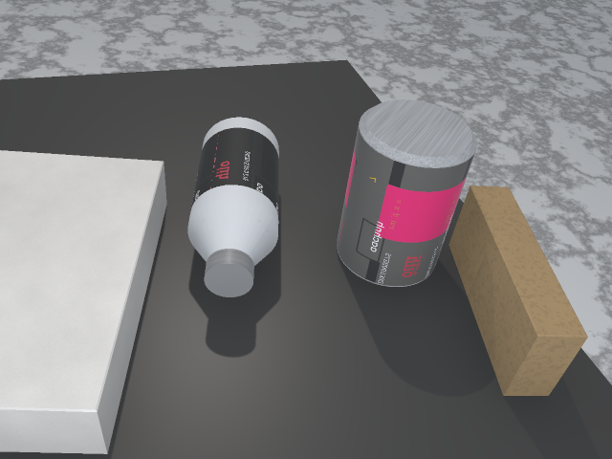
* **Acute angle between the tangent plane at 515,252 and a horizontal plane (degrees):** 0
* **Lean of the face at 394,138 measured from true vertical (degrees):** 90
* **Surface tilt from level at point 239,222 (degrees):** 33
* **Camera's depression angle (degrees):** 41
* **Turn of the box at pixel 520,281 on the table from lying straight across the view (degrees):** 86
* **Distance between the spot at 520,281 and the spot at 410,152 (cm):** 10
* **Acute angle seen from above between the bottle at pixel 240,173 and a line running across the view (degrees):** 88
